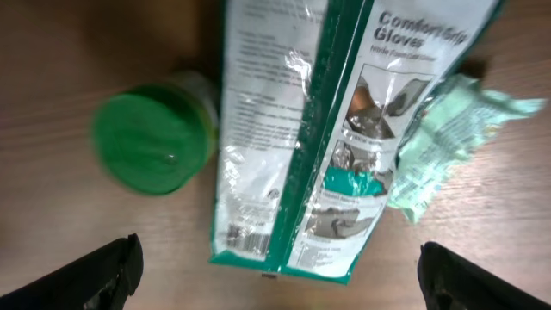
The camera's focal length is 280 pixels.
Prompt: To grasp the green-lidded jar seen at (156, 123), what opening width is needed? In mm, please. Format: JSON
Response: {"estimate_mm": 77}

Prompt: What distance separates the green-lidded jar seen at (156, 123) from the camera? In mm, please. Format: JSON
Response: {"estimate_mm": 159}

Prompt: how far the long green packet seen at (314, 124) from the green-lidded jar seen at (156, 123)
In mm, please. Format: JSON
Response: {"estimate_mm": 94}

